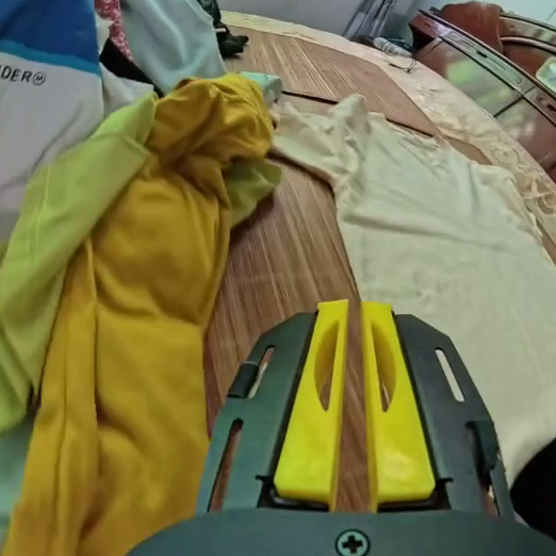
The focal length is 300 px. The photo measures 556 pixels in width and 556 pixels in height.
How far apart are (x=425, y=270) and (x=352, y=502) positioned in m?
0.402

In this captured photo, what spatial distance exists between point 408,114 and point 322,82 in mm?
366

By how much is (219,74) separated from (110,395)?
62.1 cm

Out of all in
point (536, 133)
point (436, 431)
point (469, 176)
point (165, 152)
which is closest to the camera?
point (436, 431)

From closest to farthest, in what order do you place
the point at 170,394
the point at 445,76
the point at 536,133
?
the point at 170,394
the point at 536,133
the point at 445,76

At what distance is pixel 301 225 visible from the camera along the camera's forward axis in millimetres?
498

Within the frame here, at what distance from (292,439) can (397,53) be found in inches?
96.89

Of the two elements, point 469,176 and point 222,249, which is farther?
point 469,176

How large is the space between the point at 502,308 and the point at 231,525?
0.639 m

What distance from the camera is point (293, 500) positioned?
0.058 meters

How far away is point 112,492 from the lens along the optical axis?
0.147 metres

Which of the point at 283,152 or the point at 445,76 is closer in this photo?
the point at 283,152

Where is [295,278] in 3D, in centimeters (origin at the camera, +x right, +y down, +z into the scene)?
(2.4, 0.0, 42.8)

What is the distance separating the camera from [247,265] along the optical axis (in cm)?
42.6

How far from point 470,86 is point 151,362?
1.997m

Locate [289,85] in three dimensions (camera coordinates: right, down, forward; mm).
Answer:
(5, -586, 831)

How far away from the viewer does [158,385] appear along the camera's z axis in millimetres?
222

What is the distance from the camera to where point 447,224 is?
1.998 ft

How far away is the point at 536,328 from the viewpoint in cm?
48.0

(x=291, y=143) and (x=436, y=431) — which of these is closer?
(x=436, y=431)

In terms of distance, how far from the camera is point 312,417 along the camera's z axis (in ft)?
0.242

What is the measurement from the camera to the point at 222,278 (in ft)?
1.328

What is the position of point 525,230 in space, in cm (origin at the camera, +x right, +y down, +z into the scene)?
(77.5, -17.8, 73.6)
